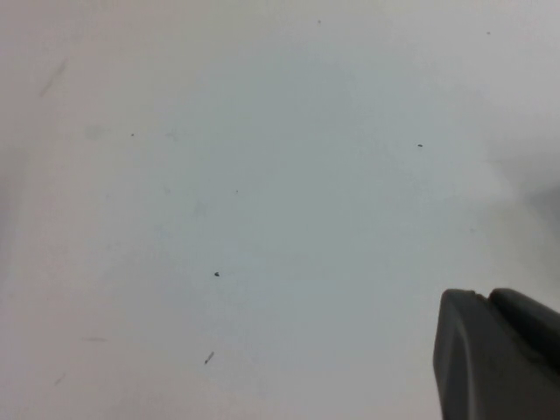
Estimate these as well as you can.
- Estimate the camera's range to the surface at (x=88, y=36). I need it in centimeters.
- About 48.7 cm
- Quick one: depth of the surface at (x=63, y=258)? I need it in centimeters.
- About 33.3 cm
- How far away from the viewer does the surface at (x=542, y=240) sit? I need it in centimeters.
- About 29.8 cm
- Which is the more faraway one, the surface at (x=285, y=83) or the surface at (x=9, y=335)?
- The surface at (x=285, y=83)
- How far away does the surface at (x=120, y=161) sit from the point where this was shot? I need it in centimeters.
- About 38.3 cm
